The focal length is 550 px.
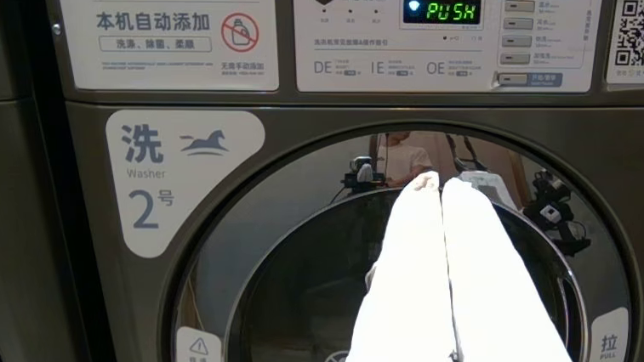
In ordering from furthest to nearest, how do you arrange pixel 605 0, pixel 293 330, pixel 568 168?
1. pixel 293 330
2. pixel 568 168
3. pixel 605 0

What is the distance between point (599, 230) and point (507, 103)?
0.183 m

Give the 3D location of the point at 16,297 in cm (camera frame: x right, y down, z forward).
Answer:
(-33.2, 13.0, 64.8)

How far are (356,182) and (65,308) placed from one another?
369 mm

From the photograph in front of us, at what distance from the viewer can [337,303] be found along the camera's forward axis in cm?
61.8

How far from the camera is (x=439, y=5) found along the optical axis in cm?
50.4

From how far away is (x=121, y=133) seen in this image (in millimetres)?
559

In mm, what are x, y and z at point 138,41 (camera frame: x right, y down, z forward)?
(-160, -123, 532)

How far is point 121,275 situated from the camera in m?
0.615

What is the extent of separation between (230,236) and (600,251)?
401 millimetres

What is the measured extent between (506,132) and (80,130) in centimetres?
41.1

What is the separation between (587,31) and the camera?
50.9cm

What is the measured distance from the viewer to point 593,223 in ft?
1.879

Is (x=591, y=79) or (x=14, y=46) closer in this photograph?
(x=591, y=79)

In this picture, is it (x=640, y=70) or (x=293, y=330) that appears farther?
(x=293, y=330)

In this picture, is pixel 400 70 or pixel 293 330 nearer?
pixel 400 70

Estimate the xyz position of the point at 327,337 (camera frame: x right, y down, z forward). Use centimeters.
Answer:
(0.7, 17.9, 63.0)

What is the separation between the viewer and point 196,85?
53.8cm

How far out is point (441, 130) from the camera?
54.4 centimetres

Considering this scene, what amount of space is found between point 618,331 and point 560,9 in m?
0.372

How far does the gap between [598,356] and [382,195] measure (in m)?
0.330

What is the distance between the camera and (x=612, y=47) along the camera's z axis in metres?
0.518

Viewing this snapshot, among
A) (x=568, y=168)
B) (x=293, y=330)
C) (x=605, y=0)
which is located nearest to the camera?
(x=605, y=0)
